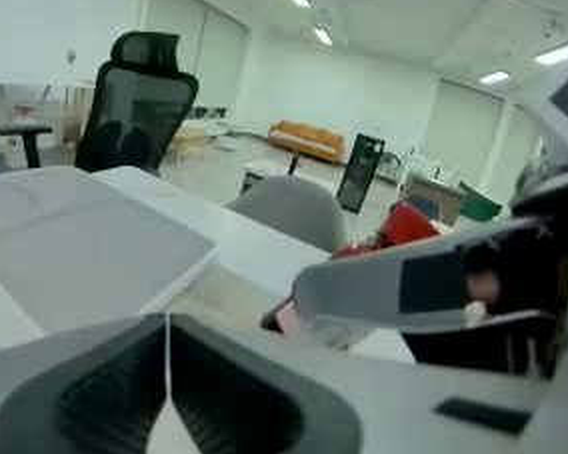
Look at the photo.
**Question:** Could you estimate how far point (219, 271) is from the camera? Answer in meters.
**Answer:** approx. 0.314 meters

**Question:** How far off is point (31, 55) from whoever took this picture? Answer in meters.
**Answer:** approx. 1.743 meters

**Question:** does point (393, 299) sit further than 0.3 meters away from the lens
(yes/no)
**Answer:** no

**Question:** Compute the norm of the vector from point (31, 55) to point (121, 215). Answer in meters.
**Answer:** approx. 2.888 meters

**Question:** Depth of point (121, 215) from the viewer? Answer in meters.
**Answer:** approx. 0.291 meters

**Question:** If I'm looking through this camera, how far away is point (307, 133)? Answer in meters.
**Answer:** approx. 6.267 meters

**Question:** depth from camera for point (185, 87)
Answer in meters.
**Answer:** approx. 0.978 meters

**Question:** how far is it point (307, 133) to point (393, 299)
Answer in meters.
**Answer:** approx. 6.457 meters

